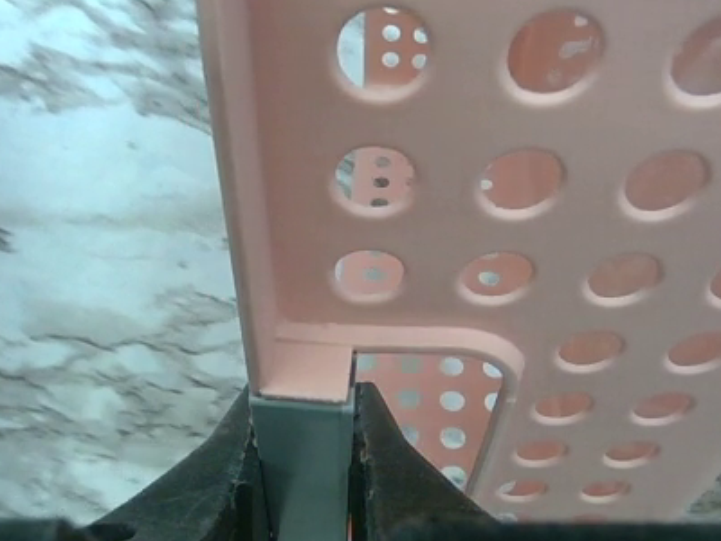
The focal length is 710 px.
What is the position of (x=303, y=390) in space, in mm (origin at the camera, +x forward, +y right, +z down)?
(109, -9, 19)

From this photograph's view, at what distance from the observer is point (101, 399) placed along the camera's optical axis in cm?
31.8

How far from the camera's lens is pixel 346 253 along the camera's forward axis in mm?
105

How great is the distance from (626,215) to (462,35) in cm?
3.8

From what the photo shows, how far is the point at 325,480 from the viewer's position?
0.120 metres

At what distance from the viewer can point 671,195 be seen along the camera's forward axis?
0.337 feet

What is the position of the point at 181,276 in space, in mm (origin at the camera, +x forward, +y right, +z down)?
(349, -89, 3)

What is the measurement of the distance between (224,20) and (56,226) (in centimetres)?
30.5

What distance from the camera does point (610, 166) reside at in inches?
3.77

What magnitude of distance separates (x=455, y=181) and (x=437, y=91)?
1.4 centimetres

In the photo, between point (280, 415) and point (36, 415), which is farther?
point (36, 415)

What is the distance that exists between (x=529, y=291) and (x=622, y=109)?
1.32 inches

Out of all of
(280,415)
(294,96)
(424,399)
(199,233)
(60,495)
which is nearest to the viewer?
(294,96)

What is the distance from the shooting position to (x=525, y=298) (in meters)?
0.114

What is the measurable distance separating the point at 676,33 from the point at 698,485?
12.3 cm

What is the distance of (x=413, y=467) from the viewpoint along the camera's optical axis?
0.310 feet

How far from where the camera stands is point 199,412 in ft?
1.063

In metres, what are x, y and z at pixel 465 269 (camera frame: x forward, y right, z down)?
(0.110, 0.016, 0.000)

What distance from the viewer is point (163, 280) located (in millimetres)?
347

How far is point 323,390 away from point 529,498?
0.268 ft

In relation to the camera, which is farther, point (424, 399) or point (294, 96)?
point (424, 399)

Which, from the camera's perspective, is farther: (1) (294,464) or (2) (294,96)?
(1) (294,464)

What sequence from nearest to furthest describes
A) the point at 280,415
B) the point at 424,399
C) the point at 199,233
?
1. the point at 280,415
2. the point at 424,399
3. the point at 199,233
